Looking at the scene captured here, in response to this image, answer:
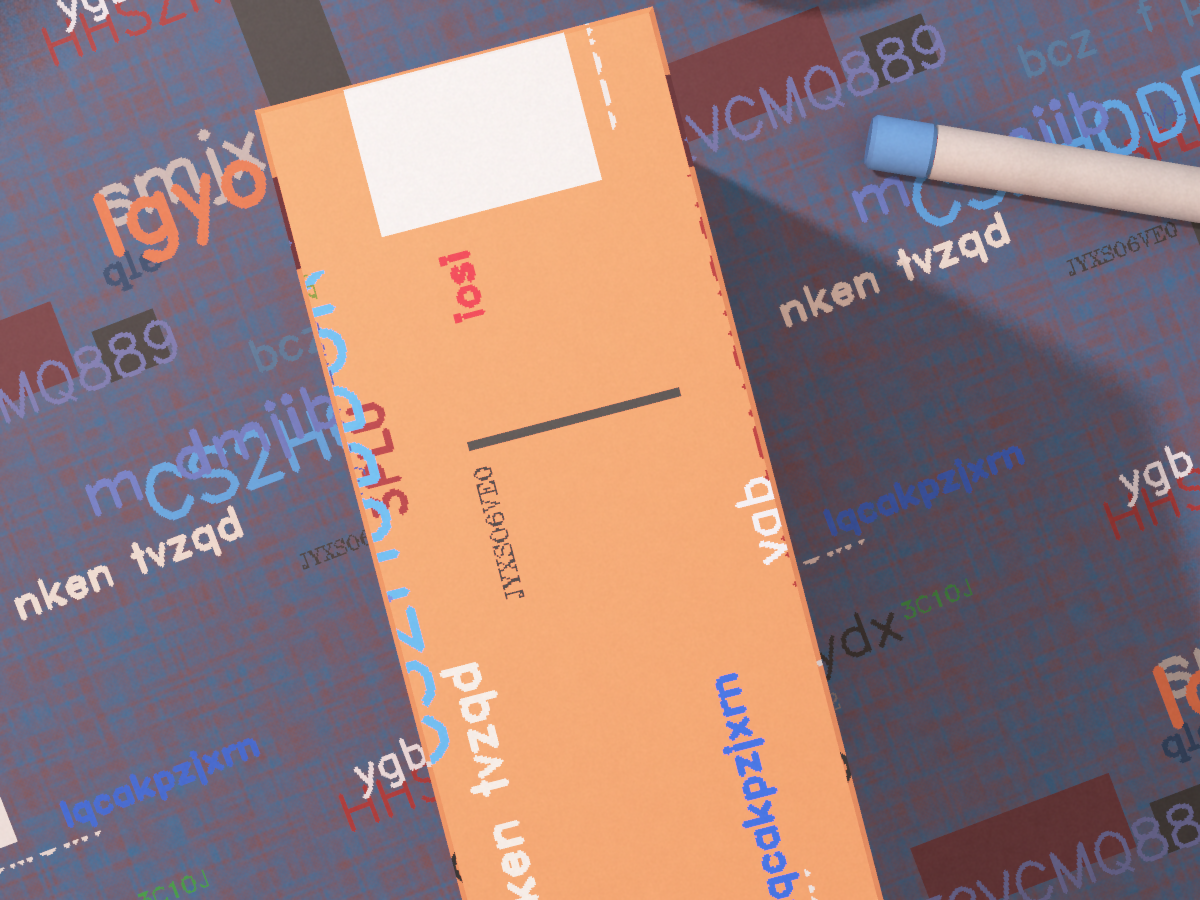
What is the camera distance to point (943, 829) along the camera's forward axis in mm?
623

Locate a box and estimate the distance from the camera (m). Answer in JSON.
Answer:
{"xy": [567, 478], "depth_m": 0.401}

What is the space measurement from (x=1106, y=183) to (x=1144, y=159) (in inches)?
0.43

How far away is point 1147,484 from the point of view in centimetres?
62.0

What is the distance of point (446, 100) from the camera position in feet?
1.309

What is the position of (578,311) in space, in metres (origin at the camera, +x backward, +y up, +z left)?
(-0.400, 0.020, 0.003)

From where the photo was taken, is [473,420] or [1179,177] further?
[1179,177]

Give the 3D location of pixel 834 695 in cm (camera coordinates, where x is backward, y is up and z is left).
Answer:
(-62.2, -5.4, -5.2)

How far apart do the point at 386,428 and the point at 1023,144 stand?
24.9 cm

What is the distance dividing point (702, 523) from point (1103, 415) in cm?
24.0

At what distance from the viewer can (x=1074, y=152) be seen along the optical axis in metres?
0.608

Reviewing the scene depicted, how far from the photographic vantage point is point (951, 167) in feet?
1.992

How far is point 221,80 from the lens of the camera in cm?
61.8

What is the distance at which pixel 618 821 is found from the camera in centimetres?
40.2

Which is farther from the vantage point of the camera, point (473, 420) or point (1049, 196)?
point (1049, 196)

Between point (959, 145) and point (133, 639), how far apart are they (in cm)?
21.1

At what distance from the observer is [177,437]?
62.0cm
